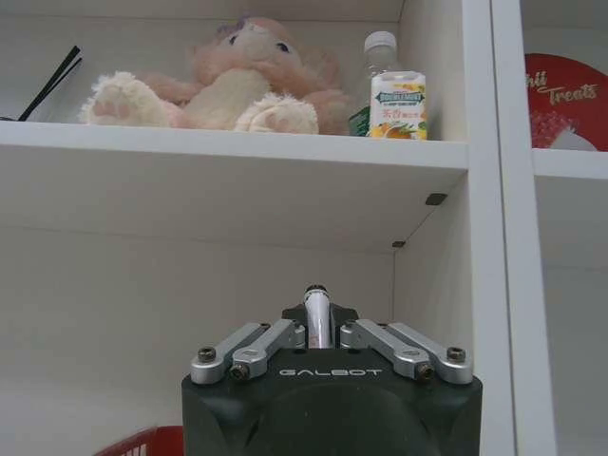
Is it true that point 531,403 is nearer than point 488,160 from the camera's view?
Yes

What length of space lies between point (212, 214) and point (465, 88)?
230 millimetres

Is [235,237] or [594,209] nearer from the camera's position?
[594,209]

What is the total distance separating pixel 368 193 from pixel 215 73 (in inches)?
10.12

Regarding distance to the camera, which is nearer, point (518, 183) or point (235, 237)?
point (518, 183)

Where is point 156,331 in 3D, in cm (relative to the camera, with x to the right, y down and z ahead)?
(-16.8, 11.7, 43.2)

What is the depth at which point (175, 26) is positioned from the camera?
549 mm

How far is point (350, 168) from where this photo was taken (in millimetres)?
229

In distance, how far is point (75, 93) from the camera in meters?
0.529

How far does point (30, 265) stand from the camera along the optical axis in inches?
18.25

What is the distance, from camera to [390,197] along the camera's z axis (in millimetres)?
269

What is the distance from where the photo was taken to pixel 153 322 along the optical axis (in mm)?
435

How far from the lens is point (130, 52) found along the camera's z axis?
541 millimetres

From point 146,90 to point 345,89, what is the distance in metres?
0.289

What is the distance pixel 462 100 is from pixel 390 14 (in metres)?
0.362

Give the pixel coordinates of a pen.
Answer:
(315, 318)

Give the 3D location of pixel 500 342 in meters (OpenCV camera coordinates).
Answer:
(0.103, 0.058, 0.190)

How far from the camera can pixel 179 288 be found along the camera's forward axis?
17.53 inches
